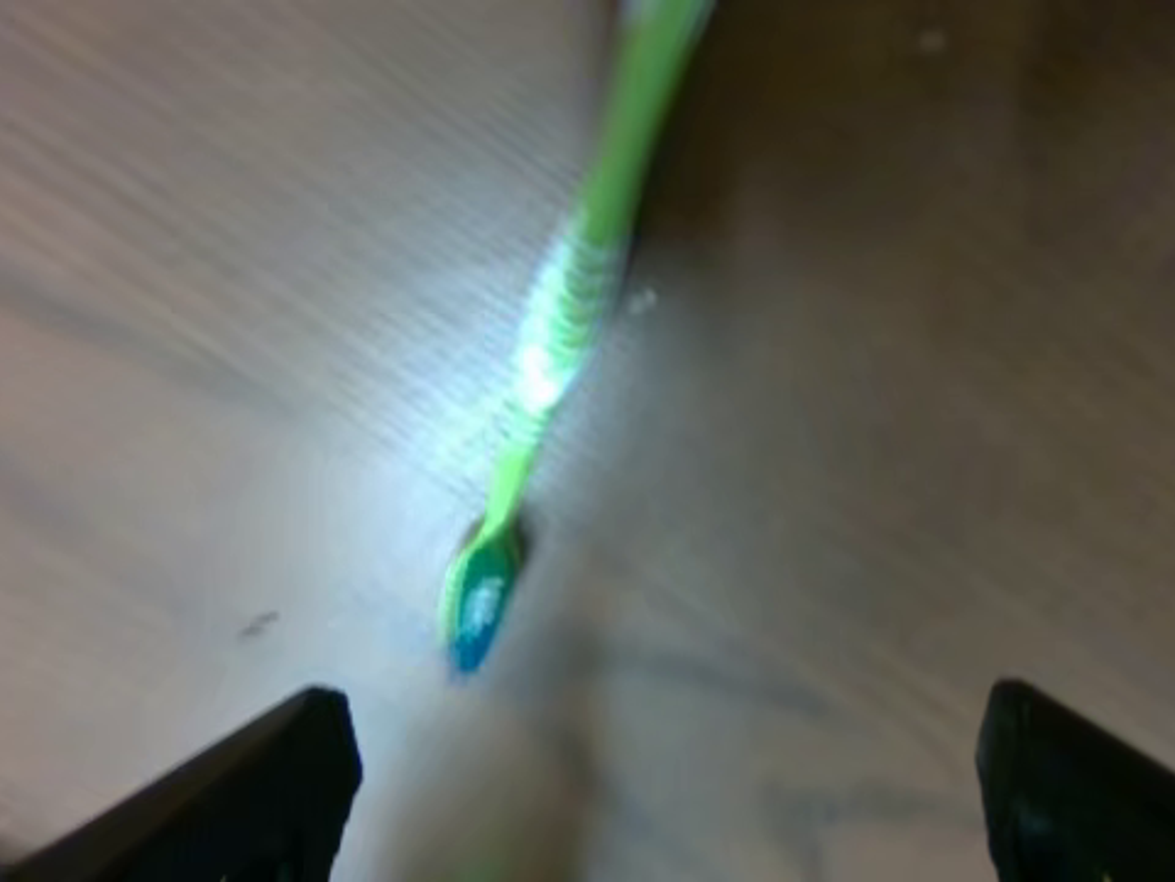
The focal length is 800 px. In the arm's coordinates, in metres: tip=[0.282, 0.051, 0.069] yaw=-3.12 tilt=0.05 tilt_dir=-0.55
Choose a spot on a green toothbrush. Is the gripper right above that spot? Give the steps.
Green toothbrush: at (583, 260)
Going straight down, the gripper lands at: (660, 446)
Offset right in the image ~ -0.014 m
Offset up in the image ~ 0.040 m
Image right, in the arm's axes = (cos(yaw), sin(yaw)) = (cos(-3.12), sin(-3.12)) = (-1.000, -0.022)
Image up, in the arm's axes = (-sin(yaw), cos(yaw)) = (0.022, -1.000)
Move = offset right * image right + offset up * image up = -0.014 * (-1.000, -0.022) + 0.040 * (0.022, -1.000) = (0.015, -0.040) m
Goal = tip + move = (0.282, 0.051) + (0.015, -0.040) = (0.297, 0.011) m
Distance to move = sqrt(0.015**2 + (-0.040)**2) = 0.043 m
Lined up (within 0.02 m)? 0.043 >= 0.02, so no
